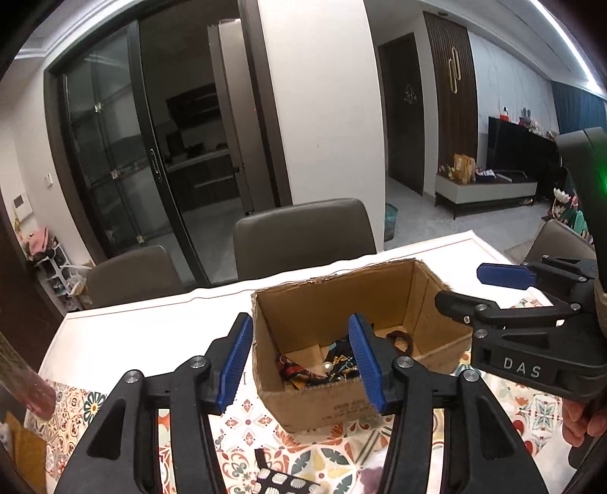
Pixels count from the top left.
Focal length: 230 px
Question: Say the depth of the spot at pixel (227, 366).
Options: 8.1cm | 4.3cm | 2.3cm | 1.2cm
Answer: 8.1cm

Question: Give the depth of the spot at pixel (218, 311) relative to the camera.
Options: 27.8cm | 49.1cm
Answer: 49.1cm

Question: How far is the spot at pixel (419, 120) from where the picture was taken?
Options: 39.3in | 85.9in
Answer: 85.9in

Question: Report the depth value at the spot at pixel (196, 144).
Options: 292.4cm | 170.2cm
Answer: 292.4cm

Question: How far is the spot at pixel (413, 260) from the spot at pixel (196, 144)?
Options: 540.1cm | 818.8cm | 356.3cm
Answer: 356.3cm

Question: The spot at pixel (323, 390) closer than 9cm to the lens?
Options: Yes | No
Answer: No

